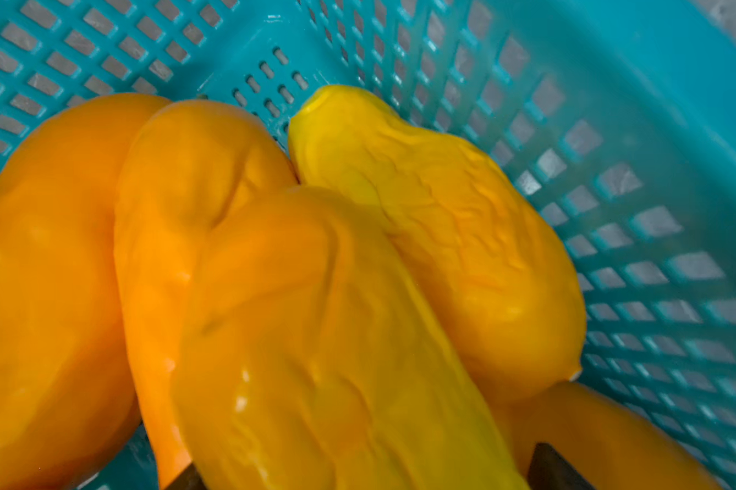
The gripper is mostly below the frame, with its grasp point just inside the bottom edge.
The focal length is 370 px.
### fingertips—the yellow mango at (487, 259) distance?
5.6 cm

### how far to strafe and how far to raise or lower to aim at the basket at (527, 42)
2.7 cm to the right, 9.0 cm up

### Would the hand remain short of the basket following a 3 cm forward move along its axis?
No

